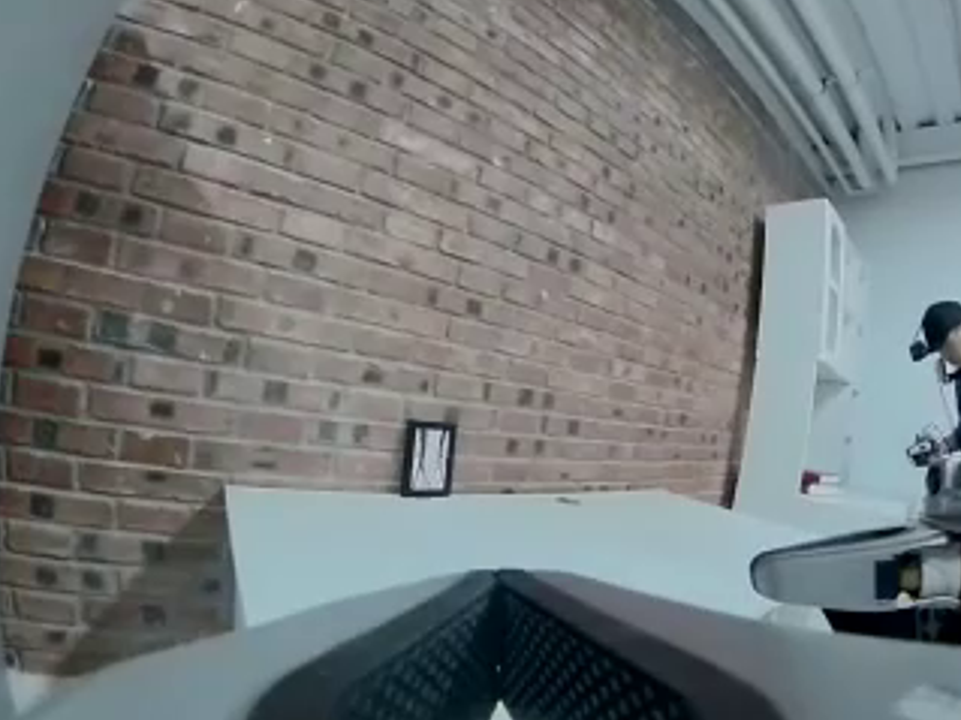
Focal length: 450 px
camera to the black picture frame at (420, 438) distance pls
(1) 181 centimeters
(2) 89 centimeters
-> 2
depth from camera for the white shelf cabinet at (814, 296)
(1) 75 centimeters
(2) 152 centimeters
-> 2
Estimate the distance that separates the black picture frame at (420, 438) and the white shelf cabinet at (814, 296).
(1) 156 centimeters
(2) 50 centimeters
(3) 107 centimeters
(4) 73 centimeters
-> 1
